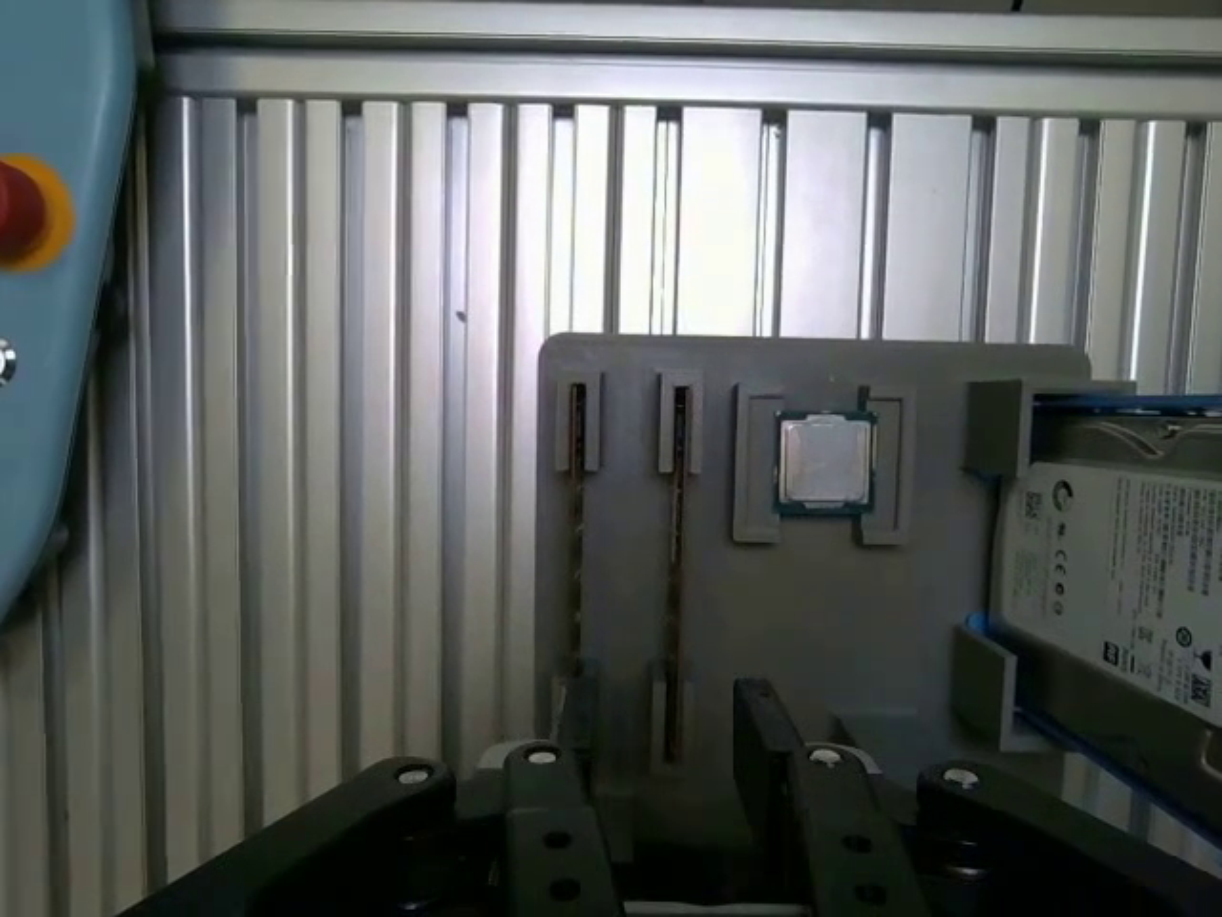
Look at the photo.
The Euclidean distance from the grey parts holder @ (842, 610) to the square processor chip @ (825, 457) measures 2.4 inches.
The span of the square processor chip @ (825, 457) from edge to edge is 1.4 inches.
